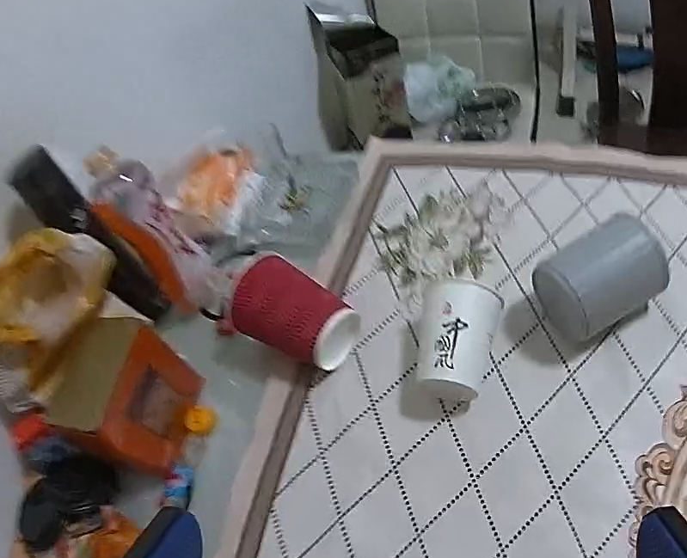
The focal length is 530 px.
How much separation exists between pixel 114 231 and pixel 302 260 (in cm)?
21.3

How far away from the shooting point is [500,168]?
602 millimetres

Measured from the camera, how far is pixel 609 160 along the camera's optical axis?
56.3cm

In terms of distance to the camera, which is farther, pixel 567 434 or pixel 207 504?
pixel 207 504

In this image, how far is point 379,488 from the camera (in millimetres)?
410

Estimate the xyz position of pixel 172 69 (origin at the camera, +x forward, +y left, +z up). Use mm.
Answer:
(684, 248, 301)

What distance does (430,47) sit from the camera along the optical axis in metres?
1.248

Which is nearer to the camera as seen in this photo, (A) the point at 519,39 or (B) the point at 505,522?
(B) the point at 505,522

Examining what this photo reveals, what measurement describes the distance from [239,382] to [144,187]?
21.7cm

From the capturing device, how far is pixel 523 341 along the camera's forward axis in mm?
454

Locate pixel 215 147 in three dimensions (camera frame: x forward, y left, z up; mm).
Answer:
(691, 176, 181)

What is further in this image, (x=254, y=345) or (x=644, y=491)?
(x=254, y=345)

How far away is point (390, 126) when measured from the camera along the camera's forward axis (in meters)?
1.101

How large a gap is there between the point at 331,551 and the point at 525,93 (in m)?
1.142

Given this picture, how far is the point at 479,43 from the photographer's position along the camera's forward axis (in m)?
1.194

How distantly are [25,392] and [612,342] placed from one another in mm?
568

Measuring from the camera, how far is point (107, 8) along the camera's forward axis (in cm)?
55.1
